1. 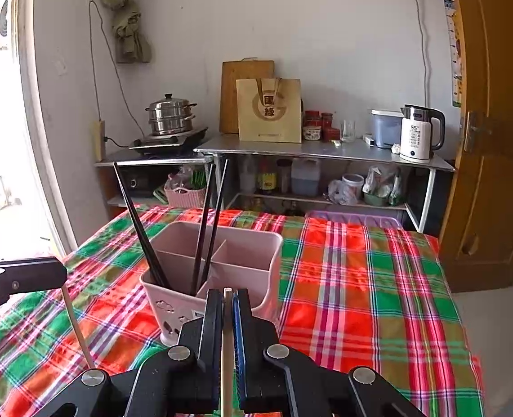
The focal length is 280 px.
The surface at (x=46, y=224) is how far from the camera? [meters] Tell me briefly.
Roughly 1.24 meters.
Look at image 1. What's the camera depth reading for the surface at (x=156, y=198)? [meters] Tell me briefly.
1.44 meters.
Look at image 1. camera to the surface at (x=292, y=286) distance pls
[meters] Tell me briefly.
Approximately 0.43 meters.
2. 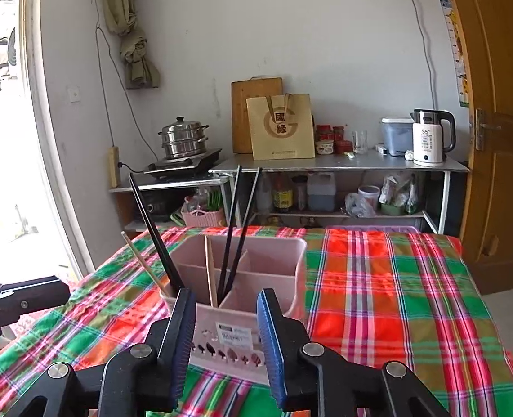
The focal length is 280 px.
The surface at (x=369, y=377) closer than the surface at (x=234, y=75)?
yep
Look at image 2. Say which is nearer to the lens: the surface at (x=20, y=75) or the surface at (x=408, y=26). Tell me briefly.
The nearer one is the surface at (x=20, y=75).
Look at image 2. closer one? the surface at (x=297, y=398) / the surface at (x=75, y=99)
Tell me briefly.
The surface at (x=297, y=398), I think.
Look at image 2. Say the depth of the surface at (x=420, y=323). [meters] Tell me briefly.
About 0.31 meters.
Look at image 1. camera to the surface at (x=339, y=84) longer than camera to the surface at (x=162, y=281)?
yep
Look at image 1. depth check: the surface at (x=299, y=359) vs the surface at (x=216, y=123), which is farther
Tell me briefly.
The surface at (x=216, y=123) is farther.
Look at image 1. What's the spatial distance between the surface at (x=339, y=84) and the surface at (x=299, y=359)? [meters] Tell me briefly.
About 1.58 meters.
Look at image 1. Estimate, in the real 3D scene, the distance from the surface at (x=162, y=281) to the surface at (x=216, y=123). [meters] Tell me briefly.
Estimated: 1.48 meters.
